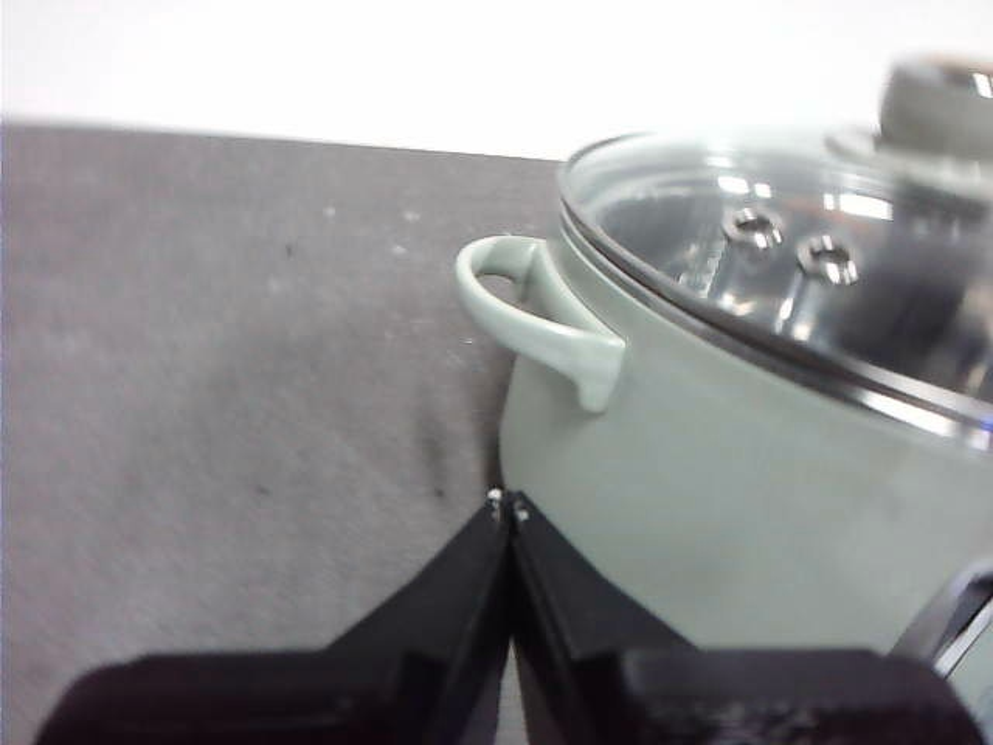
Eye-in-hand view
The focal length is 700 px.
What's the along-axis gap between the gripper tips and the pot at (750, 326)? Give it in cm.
5.8 centimeters
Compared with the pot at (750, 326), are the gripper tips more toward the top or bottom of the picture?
Bottom
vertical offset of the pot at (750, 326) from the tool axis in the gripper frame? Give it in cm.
Up by 2.2 centimeters
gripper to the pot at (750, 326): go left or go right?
Right
